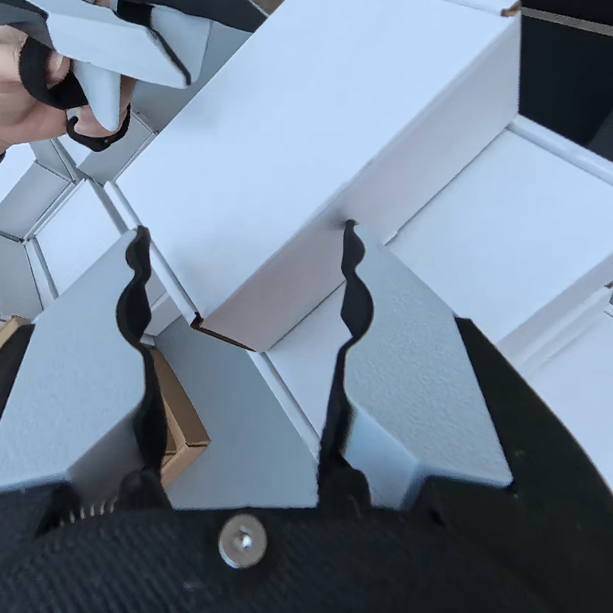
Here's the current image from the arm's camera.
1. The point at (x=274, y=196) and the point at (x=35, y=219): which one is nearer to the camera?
Going with the point at (x=274, y=196).
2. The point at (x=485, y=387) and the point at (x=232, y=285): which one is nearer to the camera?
Going with the point at (x=485, y=387).
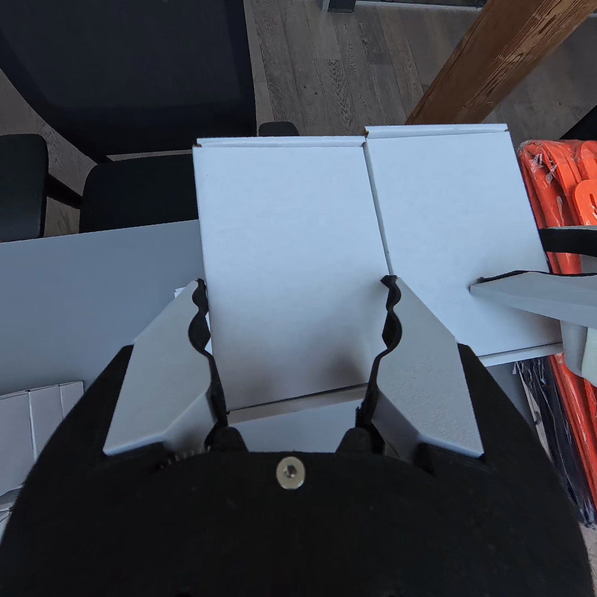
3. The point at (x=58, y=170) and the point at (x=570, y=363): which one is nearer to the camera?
Going with the point at (x=570, y=363).
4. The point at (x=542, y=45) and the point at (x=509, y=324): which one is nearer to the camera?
Going with the point at (x=509, y=324).
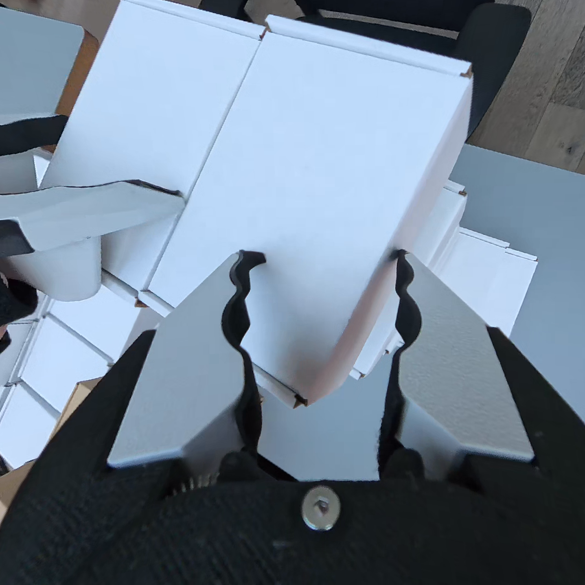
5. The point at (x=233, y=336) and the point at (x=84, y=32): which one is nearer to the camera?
Going with the point at (x=233, y=336).
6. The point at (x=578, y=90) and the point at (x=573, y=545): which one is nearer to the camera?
Going with the point at (x=573, y=545).
